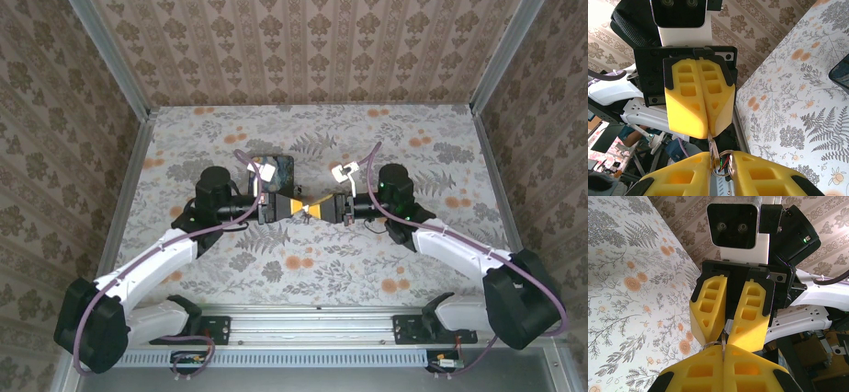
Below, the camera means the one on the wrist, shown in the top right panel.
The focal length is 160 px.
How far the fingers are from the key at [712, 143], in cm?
My estimate: 1.0 cm.
